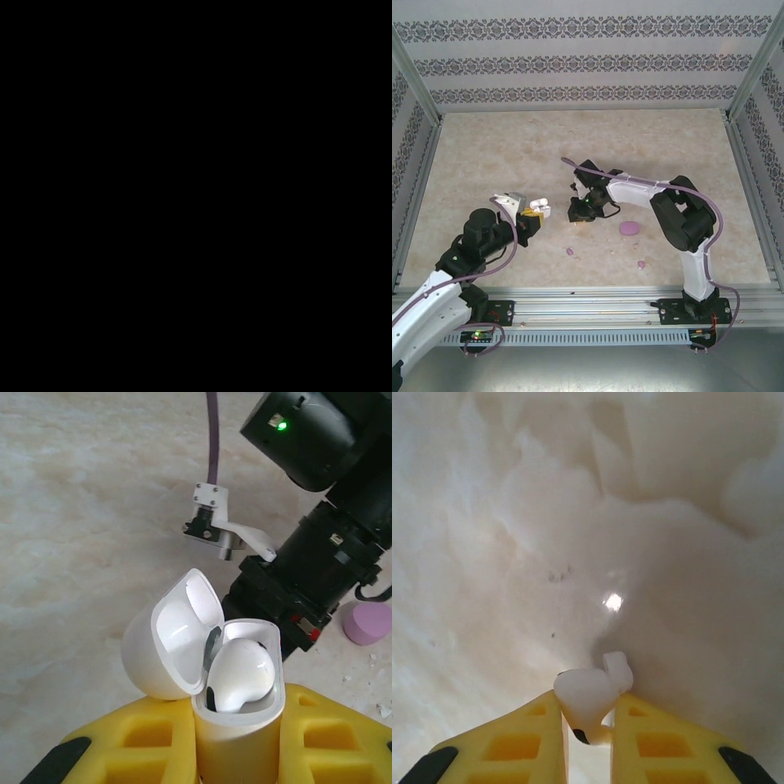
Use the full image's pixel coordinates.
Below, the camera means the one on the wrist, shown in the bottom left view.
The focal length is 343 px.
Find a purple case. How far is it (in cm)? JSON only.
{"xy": [369, 621], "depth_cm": 34.9}
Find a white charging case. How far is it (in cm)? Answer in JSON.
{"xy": [235, 732], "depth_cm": 6.9}
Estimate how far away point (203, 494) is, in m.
0.246
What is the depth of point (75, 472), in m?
0.391
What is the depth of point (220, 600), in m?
0.337
